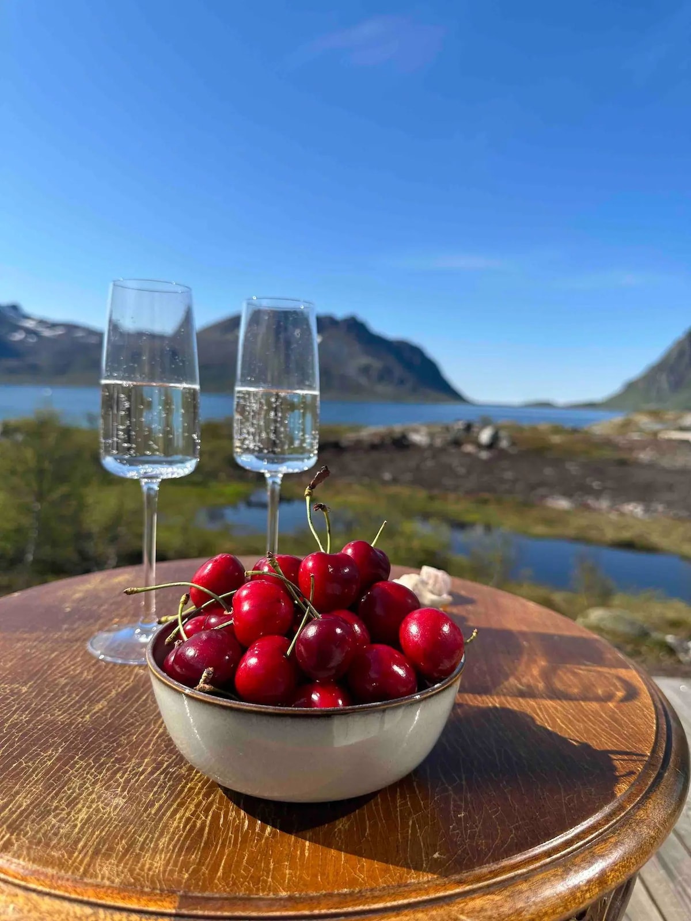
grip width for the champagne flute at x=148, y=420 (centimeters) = 6.5
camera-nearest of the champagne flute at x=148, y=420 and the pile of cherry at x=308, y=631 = pile of cherry
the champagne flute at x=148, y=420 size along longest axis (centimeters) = 25.6
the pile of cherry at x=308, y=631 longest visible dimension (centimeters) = 14.0
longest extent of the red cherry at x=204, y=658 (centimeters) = 3.3
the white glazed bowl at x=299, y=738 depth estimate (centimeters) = 29.8
